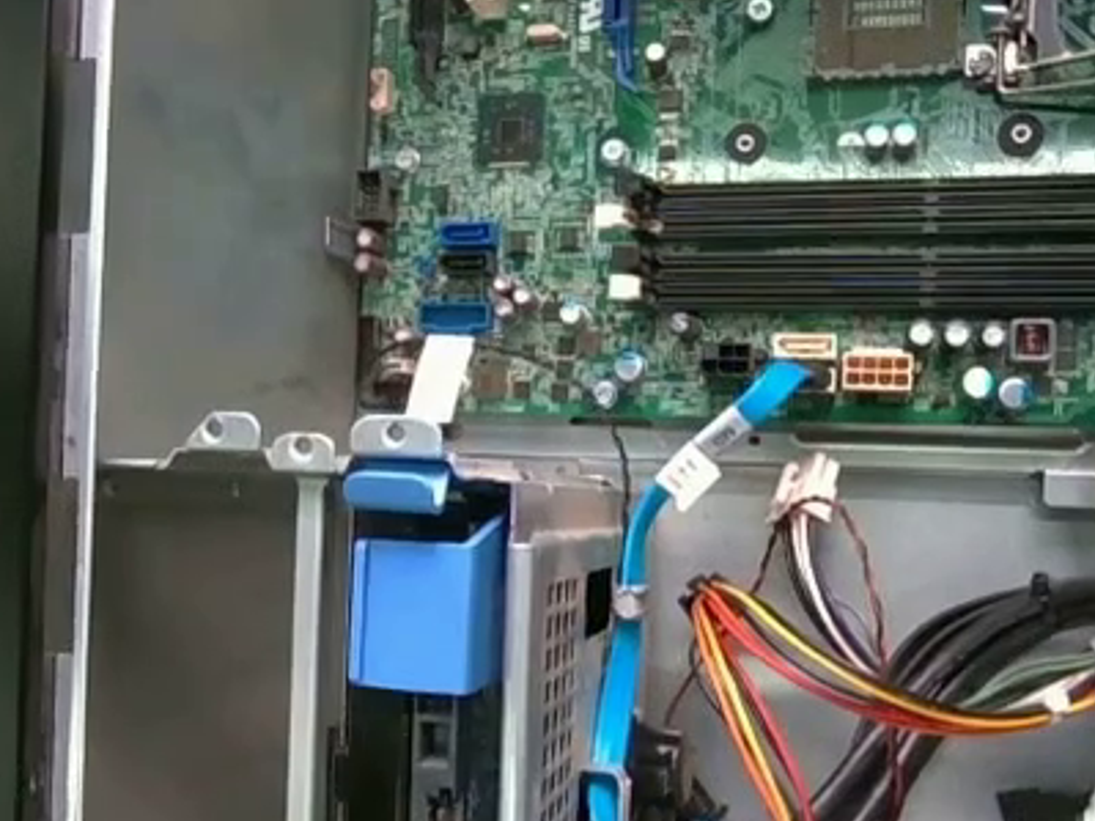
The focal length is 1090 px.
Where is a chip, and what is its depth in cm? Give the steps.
Position in the image: (509, 122)
Opposite edges: (511, 94), (511, 166)
Size in pixels = 166 - 94 = 72 px
Physical size: about 2.2 cm
Depth = focal length * physical size / size in pixels = 1090 * 2.2 / 72 = 33.3 cm
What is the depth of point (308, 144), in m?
0.315
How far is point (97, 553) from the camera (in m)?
0.230
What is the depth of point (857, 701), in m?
0.246
